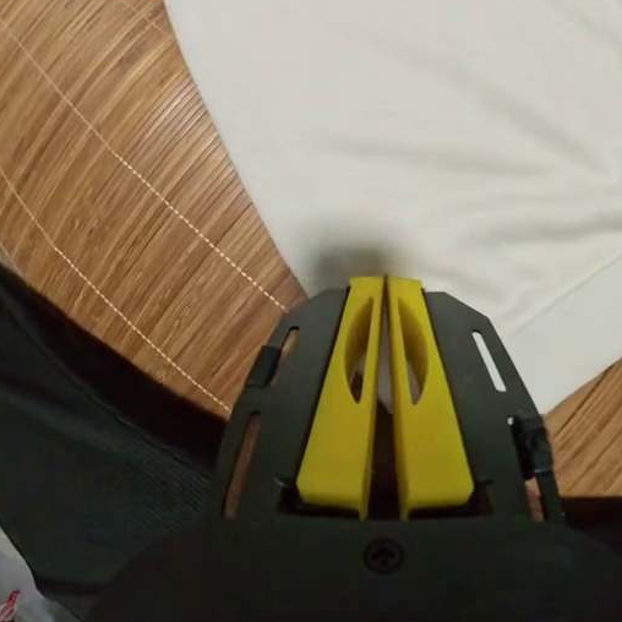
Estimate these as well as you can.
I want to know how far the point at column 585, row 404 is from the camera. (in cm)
About 19.3 centimeters.

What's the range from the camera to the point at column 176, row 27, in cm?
About 16.2 centimeters.

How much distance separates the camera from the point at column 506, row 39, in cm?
About 14.8 centimeters.

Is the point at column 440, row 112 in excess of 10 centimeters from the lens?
Yes.

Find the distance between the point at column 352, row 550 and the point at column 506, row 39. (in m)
About 0.253 meters.

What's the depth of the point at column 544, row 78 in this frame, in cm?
About 14.9 centimeters.

